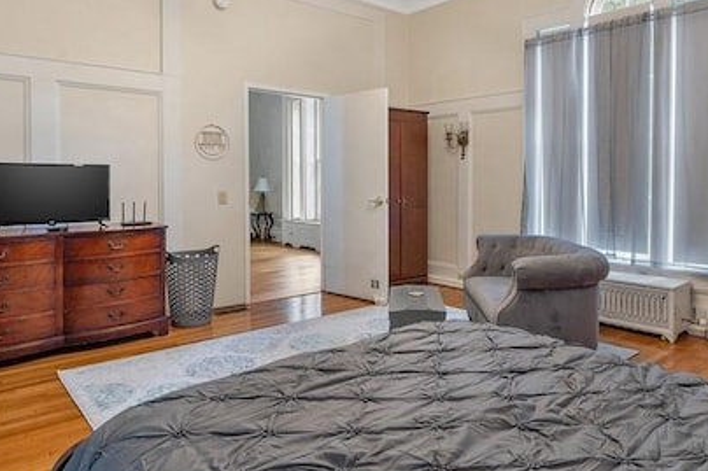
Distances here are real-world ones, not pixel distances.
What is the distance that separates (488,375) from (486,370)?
0.13ft

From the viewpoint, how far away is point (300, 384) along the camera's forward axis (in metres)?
1.64

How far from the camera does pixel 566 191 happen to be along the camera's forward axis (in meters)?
4.72

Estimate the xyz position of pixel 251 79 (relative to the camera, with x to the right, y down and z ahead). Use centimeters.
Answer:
(-101, -159, 524)

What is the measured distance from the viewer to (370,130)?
5.35m

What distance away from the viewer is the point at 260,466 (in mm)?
1210

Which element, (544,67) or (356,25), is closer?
(544,67)

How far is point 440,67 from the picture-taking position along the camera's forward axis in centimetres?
602

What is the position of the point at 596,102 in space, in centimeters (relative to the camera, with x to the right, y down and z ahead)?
(223, -122, 439)

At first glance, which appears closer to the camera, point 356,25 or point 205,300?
point 205,300

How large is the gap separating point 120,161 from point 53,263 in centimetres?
107

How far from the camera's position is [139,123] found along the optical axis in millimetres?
4673

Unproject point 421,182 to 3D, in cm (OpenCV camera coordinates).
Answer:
(84, -65, 618)

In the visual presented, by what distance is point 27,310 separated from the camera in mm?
3870

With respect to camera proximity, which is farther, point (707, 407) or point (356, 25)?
point (356, 25)

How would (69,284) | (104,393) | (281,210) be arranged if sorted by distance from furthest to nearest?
1. (281,210)
2. (69,284)
3. (104,393)

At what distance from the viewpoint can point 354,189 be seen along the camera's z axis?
5.63 meters

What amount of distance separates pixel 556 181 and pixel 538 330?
2074 mm

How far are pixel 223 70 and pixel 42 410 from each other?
323 cm

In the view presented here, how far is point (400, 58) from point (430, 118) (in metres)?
0.92

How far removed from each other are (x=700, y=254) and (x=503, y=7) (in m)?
3.16

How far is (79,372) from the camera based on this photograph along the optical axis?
3684mm

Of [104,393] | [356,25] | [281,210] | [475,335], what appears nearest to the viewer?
[475,335]
